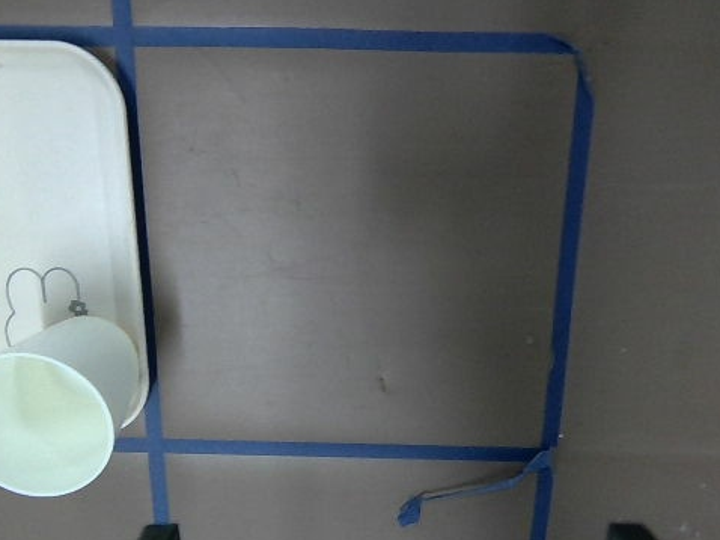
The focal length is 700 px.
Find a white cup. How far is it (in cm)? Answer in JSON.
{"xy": [38, 412], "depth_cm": 38.9}
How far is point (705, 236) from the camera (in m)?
0.384
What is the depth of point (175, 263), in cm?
39.4
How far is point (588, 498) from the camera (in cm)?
43.4
